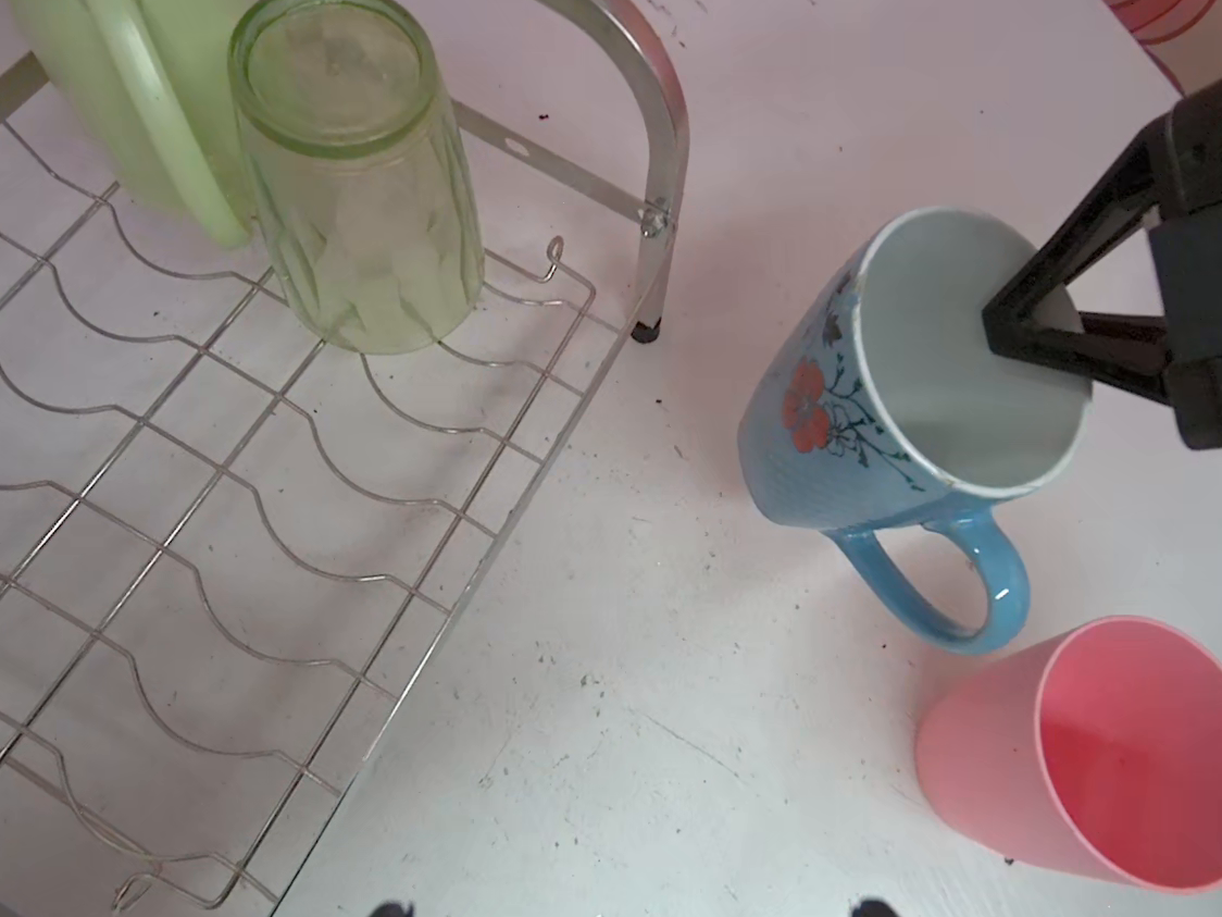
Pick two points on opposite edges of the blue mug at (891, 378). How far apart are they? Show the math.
Physical size ≈ 8.1 cm
Edge pixels: (804, 315), (1041, 486)
Size in pixels = sqrt((1041 - 804)^2 + (486 - 315)^2) = 292 px
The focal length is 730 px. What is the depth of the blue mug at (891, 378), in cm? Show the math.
Distance = focal length * physical size / size in pixels = 730 * 8.1 / 292 = 20.2 cm
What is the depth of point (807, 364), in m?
0.217
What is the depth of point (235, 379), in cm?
33.8
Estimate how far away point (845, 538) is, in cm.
26.2
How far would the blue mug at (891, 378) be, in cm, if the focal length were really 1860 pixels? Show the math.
Distance = focal length * physical size / size in pixels = 1860 * 8.1 / 292 = 51.6 cm
